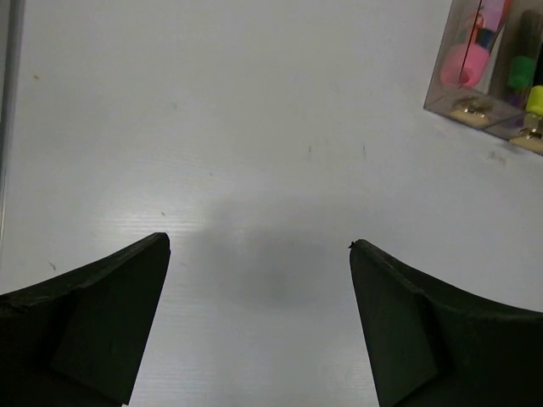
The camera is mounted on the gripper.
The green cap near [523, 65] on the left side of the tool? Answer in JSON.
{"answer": false}

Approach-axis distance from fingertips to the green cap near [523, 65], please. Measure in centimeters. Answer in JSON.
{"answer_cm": 29.0}

